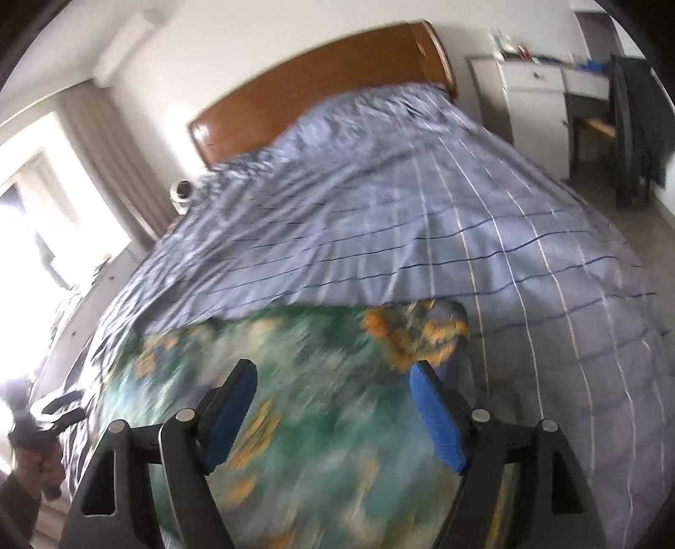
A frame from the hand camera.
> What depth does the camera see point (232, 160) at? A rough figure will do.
I'd estimate 57 inches.
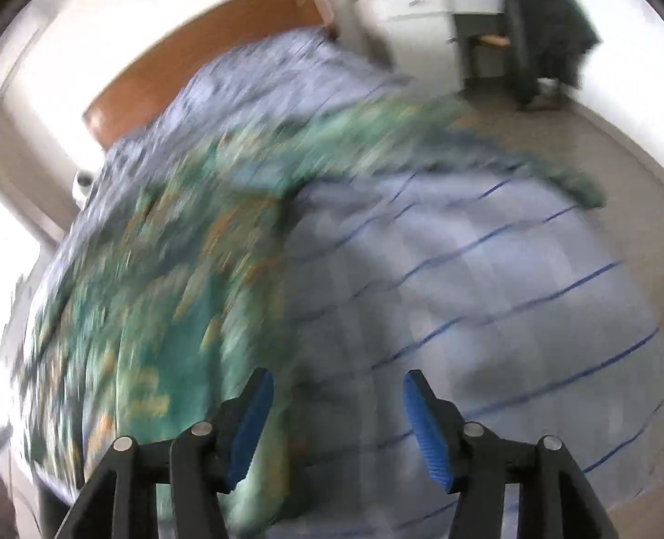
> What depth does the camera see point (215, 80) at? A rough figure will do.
I'd estimate 45 inches.
